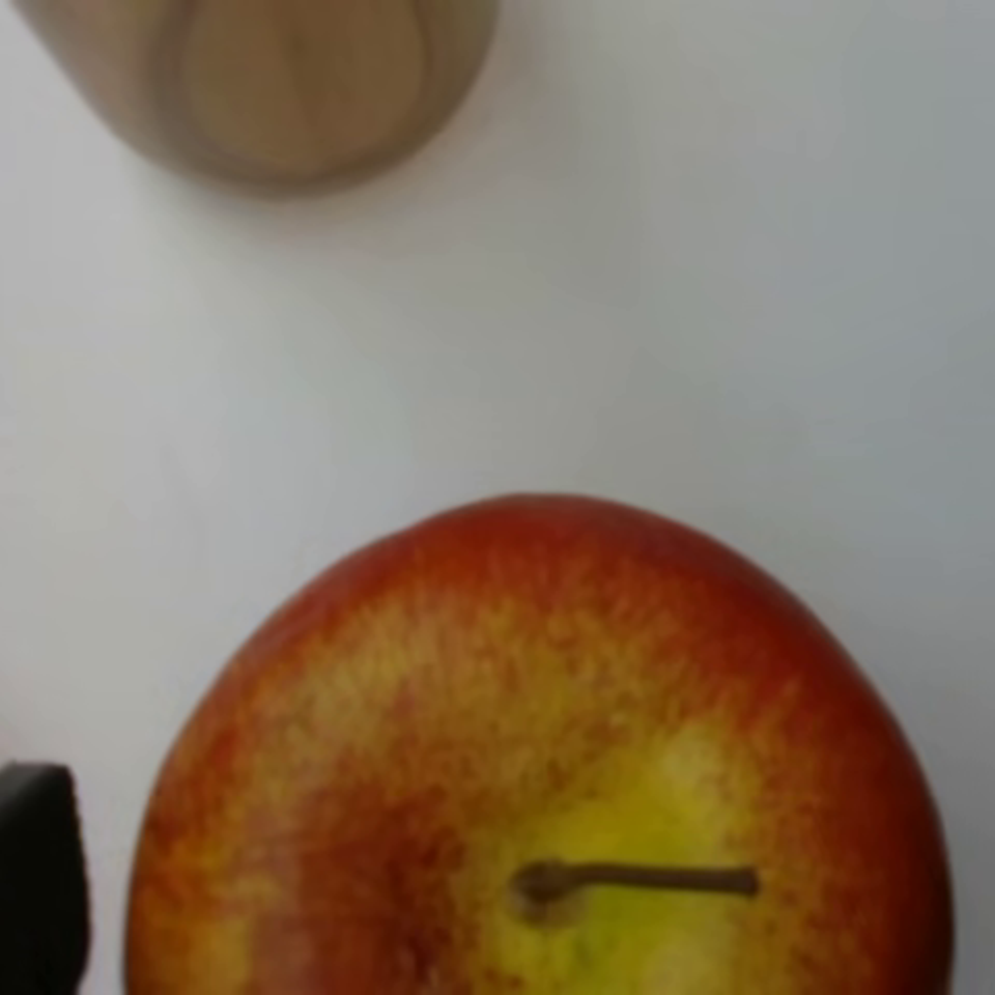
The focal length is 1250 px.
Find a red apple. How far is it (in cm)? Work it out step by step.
Location: (537, 770)
Opposite edges: (175, 745), (906, 745)
Apparent span = 906 - 175 = 731 px
True span: about 6.4 cm
Distance = focal length * true span / apparent span = 1250 * 6.4 / 731 = 10.9 cm
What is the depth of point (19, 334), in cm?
18.0
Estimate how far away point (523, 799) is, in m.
0.103
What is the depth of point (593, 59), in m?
0.189
